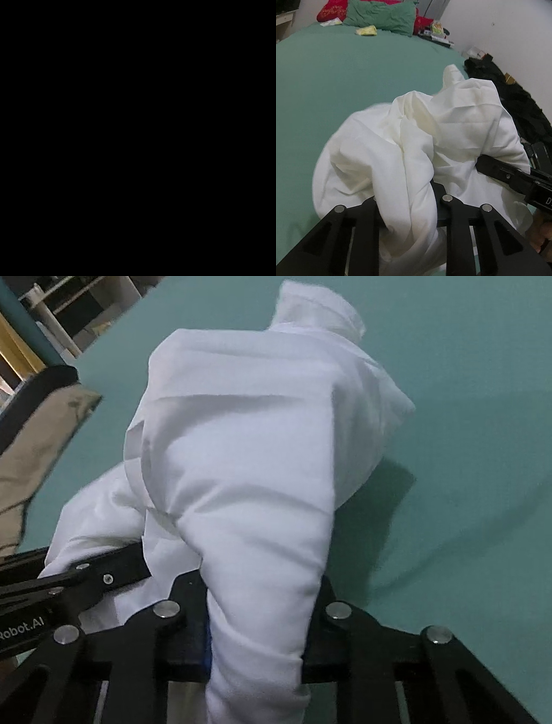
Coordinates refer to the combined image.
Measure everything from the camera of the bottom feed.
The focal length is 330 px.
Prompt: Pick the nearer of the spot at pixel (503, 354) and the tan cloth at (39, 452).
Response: Comparing the spot at pixel (503, 354) and the tan cloth at (39, 452), the smaller distance from the camera belongs to the spot at pixel (503, 354).

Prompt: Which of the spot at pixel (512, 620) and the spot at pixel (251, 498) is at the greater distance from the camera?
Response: Between the spot at pixel (512, 620) and the spot at pixel (251, 498), the greater distance from the camera belongs to the spot at pixel (512, 620).

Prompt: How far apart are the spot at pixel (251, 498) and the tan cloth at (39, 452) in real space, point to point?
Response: Straight-line distance, the spot at pixel (251, 498) to the tan cloth at (39, 452): 43.8 centimetres.

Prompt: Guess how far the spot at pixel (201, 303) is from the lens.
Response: Judging by eye, the spot at pixel (201, 303) is 54.9 centimetres from the camera.

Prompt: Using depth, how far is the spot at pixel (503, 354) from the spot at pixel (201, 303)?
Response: The straight-line distance between the spot at pixel (503, 354) and the spot at pixel (201, 303) is 55.1 centimetres.

